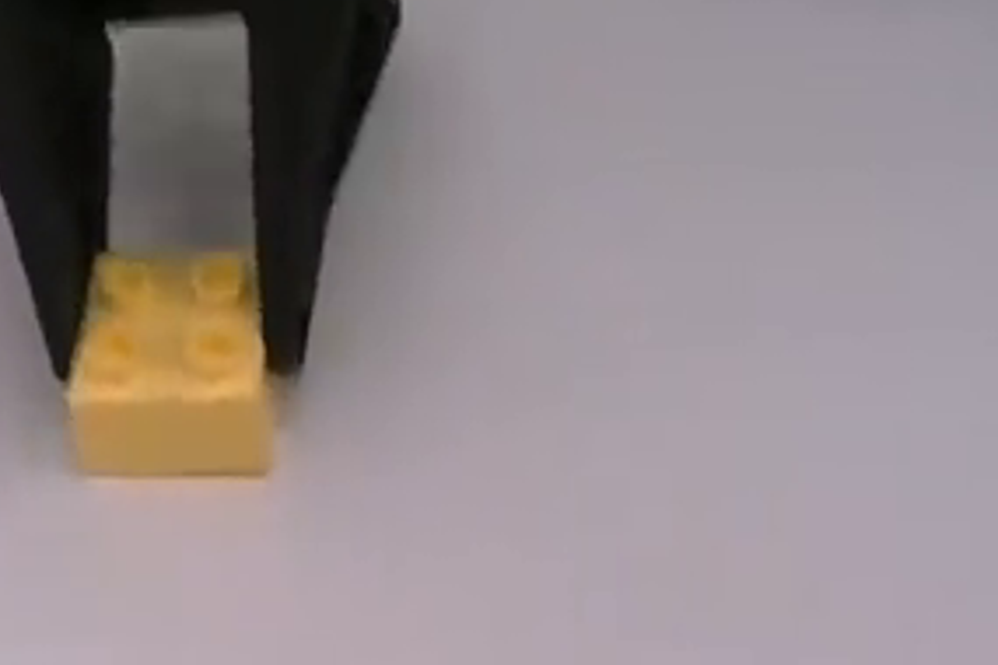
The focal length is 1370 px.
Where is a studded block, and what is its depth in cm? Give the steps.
Position in the image: (169, 418)
Edge pixels: (171, 253), (171, 477)
Apparent size = 477 - 253 = 224 px
Physical size: about 4.0 cm
Depth = focal length * physical size / apparent size = 1370 * 4.0 / 224 = 24.5 cm
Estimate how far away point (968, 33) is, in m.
0.306
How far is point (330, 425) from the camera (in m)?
0.245
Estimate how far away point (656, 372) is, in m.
0.249
